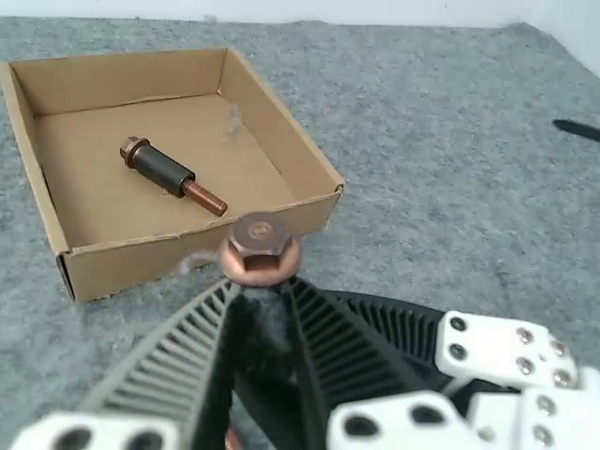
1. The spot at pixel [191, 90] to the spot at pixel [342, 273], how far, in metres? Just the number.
0.199
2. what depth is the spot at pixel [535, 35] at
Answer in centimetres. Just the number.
59.4
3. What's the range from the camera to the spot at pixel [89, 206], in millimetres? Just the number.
259
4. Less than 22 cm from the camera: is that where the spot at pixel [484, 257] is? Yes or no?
No.
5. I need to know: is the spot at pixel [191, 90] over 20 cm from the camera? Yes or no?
Yes.
